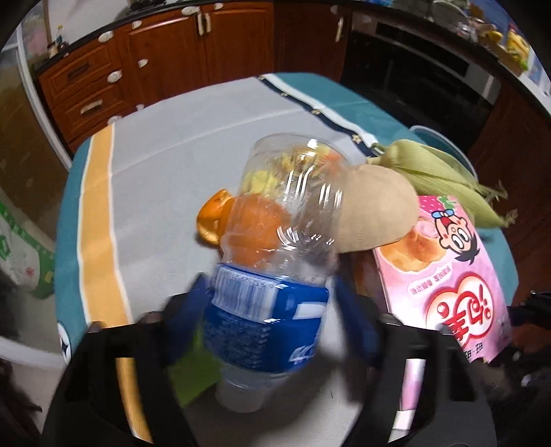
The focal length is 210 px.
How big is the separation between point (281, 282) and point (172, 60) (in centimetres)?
110.1

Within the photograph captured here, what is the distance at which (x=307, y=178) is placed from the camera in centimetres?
9.7

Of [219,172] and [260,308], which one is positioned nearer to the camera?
[260,308]

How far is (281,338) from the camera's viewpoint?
0.259ft

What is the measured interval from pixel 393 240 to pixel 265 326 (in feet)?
0.31

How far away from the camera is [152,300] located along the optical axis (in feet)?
0.47

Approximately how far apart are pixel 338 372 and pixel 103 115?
1.19 meters

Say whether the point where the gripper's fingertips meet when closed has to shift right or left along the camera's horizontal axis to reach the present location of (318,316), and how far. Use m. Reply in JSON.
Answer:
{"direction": "right", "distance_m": 0.023}

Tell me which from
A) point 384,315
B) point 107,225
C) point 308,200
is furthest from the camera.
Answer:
point 107,225

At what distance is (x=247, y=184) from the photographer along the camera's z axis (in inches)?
4.01

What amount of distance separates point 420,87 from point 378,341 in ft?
2.65

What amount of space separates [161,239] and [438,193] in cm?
25.5

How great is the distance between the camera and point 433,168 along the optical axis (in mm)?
147

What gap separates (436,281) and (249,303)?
124 mm

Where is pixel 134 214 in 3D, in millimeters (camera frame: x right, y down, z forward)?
(-139, -9, 187)

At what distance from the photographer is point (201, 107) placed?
0.31m

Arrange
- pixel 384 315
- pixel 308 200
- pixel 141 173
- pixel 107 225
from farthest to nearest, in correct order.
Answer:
pixel 141 173 > pixel 107 225 > pixel 308 200 > pixel 384 315

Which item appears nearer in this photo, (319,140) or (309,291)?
(309,291)

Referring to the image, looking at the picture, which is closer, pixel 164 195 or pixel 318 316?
pixel 318 316

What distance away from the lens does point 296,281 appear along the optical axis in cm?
8.7

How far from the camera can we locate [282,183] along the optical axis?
97 mm

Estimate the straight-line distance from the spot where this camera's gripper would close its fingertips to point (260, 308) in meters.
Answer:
0.05

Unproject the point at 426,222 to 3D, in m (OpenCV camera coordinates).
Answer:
(0.123, 0.000, 0.133)

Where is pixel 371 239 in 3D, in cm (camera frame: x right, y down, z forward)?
(6.1, 1.0, 11.7)

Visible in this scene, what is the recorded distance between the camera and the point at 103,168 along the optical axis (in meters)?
0.23

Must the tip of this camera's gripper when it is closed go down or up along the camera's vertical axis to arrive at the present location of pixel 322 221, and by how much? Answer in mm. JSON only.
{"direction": "up", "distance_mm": 35}

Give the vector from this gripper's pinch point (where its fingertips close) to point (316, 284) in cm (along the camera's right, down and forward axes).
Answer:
(2.2, -0.7, -3.7)
